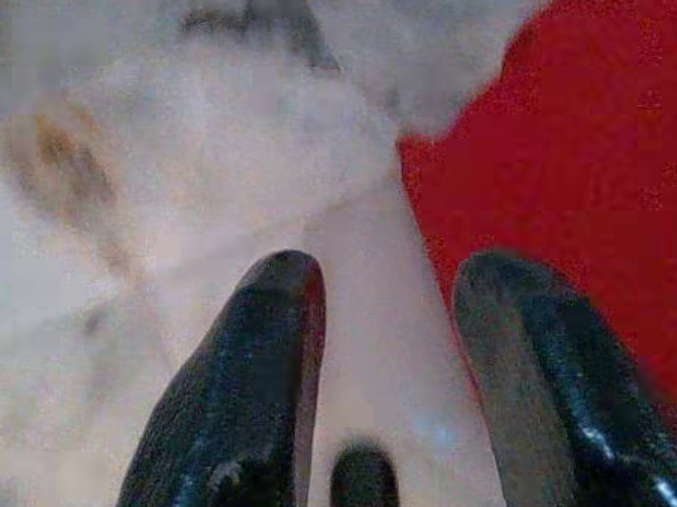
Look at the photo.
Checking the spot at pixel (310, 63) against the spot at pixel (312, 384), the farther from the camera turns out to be the spot at pixel (310, 63).
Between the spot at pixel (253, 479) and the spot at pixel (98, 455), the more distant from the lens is the spot at pixel (98, 455).
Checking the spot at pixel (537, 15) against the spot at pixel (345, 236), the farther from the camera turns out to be the spot at pixel (345, 236).
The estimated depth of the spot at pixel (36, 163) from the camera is 70 centimetres.
